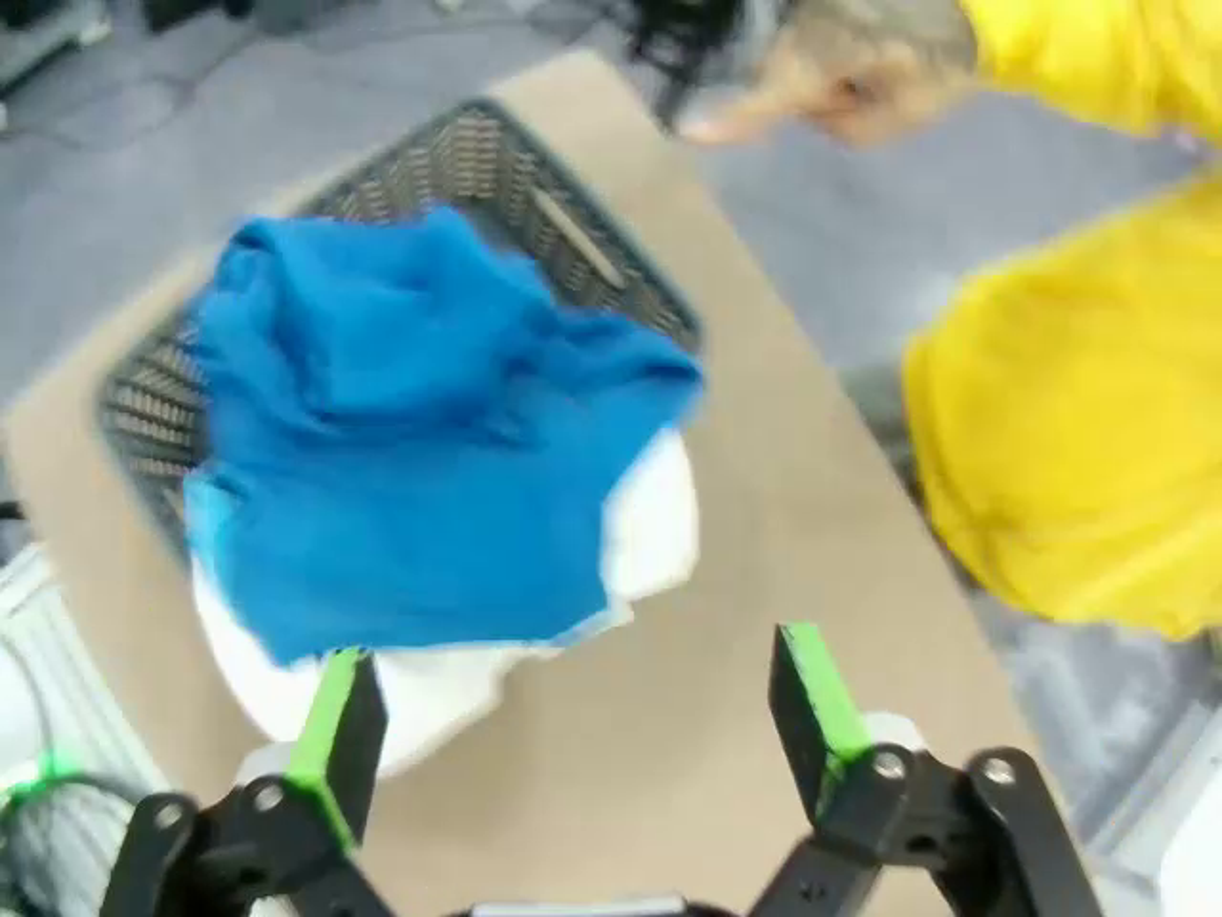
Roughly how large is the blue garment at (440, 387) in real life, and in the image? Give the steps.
True size ≈ 19.6 cm
Edge pixels: (431, 213), (454, 642)
Size in the image = √((454 − 431)² + (642 − 213)²) = 430 px
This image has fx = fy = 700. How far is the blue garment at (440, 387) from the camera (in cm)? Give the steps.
Depth = focal length × true size / size in the image = 700 × 19.6 / 430 = 31.9 cm
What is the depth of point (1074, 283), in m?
0.451
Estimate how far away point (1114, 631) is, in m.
1.574
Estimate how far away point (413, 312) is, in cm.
28.4
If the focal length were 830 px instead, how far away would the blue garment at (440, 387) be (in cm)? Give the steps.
Depth = focal length × true size / size in the image = 830 × 19.6 / 430 = 37.8 cm
